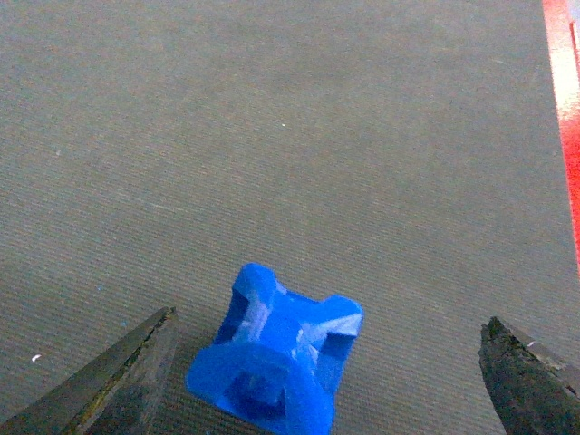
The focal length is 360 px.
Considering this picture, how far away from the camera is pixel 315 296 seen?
210 millimetres

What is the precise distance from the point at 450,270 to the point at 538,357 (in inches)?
6.03

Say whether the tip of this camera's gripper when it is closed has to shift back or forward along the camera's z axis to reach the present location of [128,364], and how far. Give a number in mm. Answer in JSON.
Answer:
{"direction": "back", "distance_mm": 26}

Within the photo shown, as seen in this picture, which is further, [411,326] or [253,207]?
[253,207]

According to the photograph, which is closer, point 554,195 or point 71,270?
point 71,270

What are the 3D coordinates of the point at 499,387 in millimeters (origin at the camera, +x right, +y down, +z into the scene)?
(53, 42, 94)

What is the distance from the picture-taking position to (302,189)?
252 millimetres

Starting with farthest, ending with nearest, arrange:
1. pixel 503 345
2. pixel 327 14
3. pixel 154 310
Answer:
pixel 327 14 > pixel 154 310 > pixel 503 345

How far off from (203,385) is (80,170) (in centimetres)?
20.0

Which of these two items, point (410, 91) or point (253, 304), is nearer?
point (253, 304)

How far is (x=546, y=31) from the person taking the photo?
39.8 centimetres

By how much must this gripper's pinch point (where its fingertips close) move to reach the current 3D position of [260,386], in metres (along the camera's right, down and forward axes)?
(-0.020, 0.026, 0.008)

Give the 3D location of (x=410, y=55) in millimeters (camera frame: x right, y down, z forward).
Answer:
(111, -166, 353)

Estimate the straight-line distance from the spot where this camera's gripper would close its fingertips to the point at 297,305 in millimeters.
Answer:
16

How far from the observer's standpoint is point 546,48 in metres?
0.379

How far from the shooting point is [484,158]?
0.283m

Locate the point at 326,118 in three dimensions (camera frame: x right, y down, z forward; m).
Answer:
(0.025, -0.087, 0.294)

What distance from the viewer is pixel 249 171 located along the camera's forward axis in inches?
10.13

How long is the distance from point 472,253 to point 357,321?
15.1cm

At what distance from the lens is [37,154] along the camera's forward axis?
0.829ft

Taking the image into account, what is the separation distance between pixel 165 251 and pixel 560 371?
0.198 m

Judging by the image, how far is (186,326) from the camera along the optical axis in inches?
7.75

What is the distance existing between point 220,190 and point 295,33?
0.205 meters

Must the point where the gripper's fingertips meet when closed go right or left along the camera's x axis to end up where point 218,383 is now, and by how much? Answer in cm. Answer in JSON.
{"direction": "left", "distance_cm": 3.2}

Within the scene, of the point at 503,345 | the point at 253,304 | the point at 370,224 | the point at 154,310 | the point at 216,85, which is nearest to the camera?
the point at 503,345

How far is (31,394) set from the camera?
0.574 ft

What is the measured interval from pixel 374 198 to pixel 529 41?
0.961 feet
